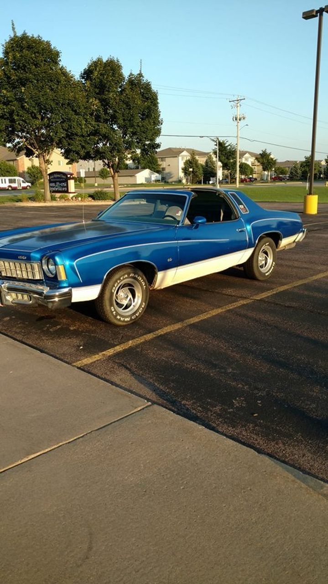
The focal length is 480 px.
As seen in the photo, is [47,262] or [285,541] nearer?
[285,541]

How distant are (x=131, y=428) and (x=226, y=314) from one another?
296cm

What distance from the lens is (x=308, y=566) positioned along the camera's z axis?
2131 mm

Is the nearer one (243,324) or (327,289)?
(243,324)

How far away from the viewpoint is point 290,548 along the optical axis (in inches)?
87.7

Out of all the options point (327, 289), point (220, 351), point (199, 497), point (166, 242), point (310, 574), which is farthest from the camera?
point (327, 289)

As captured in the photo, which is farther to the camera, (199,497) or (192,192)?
(192,192)

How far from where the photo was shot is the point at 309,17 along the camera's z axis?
60.1 feet

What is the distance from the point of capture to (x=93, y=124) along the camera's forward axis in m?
31.7

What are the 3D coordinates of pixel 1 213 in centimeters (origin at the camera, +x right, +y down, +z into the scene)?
(-845, -406, 2505)

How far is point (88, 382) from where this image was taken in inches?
160

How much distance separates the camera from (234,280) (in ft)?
26.0

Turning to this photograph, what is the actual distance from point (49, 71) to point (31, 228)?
1034 inches

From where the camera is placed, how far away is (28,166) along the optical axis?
79.8 meters

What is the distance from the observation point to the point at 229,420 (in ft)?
11.2

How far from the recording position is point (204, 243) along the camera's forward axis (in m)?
6.48

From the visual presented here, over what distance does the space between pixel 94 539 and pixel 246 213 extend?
588cm

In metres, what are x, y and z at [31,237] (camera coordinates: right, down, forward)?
(-1.60, -0.66, 5.83)

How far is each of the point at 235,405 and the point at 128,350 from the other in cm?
151

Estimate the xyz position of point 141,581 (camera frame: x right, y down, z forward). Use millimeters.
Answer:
(-95, 1234, 2057)

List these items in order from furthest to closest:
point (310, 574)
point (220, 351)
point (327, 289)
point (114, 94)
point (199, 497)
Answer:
point (114, 94) → point (327, 289) → point (220, 351) → point (199, 497) → point (310, 574)

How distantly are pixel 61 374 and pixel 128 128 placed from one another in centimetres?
3134

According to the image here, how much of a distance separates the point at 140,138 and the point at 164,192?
28665 millimetres
